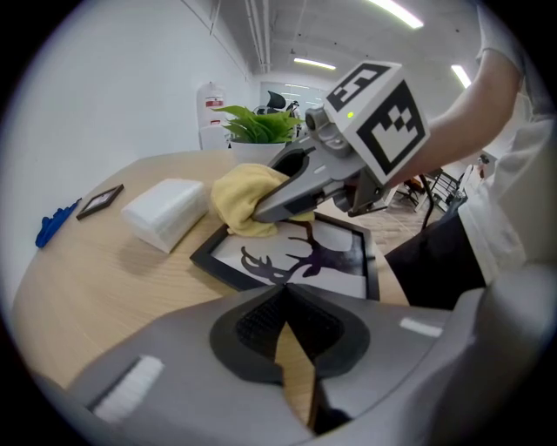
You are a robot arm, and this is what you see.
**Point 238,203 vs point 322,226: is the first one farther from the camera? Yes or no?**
no

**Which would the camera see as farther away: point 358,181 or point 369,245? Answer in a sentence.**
Point 369,245 is more distant.

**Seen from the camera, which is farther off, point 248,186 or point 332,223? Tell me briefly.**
Looks like point 332,223.

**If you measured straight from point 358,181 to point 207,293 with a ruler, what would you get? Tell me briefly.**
roughly 17.1 cm

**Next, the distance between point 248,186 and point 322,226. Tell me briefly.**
About 12.0 cm.

